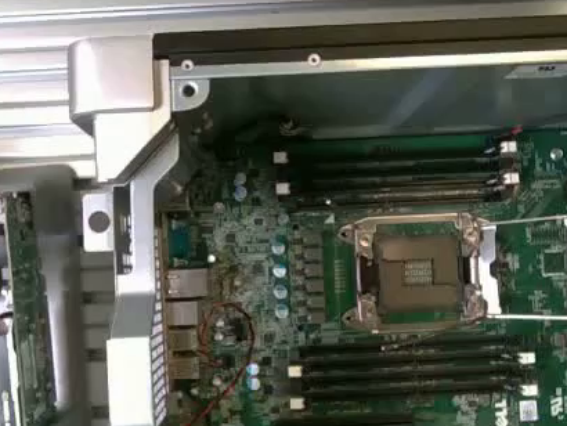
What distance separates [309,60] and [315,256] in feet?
0.541

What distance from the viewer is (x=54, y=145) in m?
0.383

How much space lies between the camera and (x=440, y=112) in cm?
33.0

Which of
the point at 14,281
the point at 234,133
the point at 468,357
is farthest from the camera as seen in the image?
the point at 468,357

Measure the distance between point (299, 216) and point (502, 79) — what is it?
5.81 inches

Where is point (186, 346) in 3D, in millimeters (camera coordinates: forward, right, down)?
(337, -62, 84)

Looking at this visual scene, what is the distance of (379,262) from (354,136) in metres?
0.086

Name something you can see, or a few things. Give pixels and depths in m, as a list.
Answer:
- motherboard (271,262): 0.361 m
- ram (29,331): 0.308 m

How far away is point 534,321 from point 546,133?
0.127 meters

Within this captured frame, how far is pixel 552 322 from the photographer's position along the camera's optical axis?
14.40 inches

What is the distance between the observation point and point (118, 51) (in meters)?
0.216

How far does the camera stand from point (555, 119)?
362 millimetres

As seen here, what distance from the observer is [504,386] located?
0.355m

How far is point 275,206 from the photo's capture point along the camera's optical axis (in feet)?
1.196

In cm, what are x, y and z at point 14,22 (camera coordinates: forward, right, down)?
(39.1, -19.4, -13.7)

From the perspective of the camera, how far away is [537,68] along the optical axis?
0.263m

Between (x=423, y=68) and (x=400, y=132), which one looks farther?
(x=400, y=132)

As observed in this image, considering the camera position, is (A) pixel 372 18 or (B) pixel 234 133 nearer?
(B) pixel 234 133
